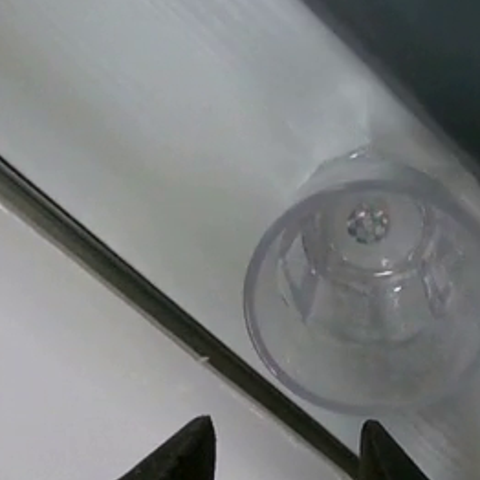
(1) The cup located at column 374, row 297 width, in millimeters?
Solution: Around 88 mm across.
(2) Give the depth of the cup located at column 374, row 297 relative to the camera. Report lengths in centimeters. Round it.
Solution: Depth: 25 cm.
